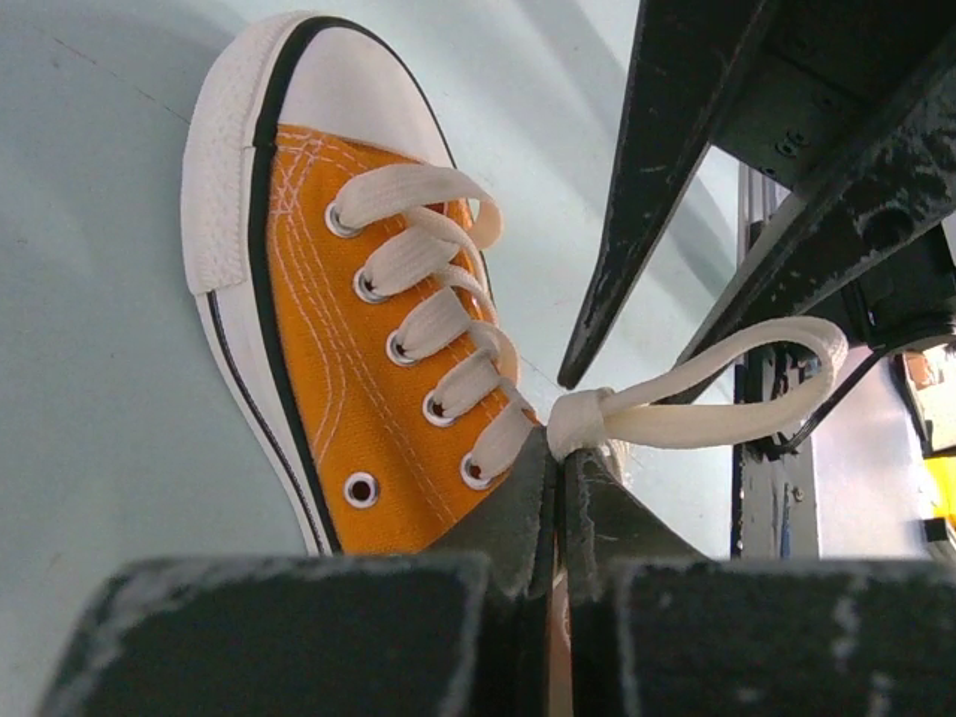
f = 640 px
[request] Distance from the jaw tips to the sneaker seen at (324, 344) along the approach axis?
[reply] 0.015 m
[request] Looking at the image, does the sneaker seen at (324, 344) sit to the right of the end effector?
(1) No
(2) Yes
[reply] 1
